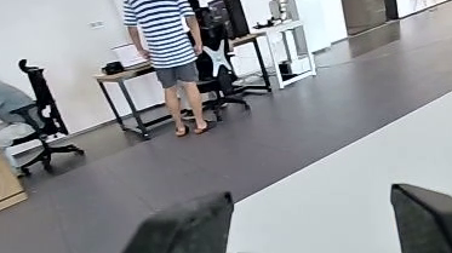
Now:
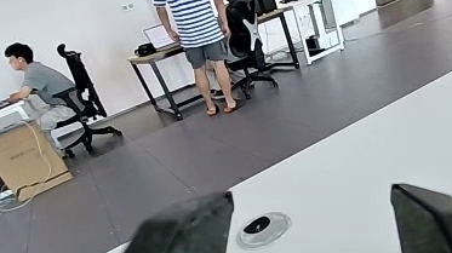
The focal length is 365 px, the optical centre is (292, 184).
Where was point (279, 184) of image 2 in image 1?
[250, 220]
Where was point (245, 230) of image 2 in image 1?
out of view
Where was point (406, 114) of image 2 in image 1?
[378, 149]
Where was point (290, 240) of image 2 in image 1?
out of view
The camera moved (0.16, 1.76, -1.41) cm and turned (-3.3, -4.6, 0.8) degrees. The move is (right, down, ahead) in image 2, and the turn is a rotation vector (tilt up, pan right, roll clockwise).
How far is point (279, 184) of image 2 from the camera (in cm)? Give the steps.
Same point in image 1: (250, 220)
Lens distortion: small
Without the rotation = (250, 220) rotated by (3.3, 4.6, -0.8) degrees = (280, 199)
Parallax in y = 199 - 184 = 15 px
Pixels from centre = 199 - 184 = 15 px
Depth = (focal length × move down - pixels from centre × move ahead) / parallax = (365 × 1.76 - 15 × (-1.41)) / 15 = (642.4 - (-21.15)) / 15 = 663.55 / 15 = 44.2 cm
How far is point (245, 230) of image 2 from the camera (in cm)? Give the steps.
Same point in image 1: out of view, so can't triangulate
Depth by eye ≈ 37.1 cm
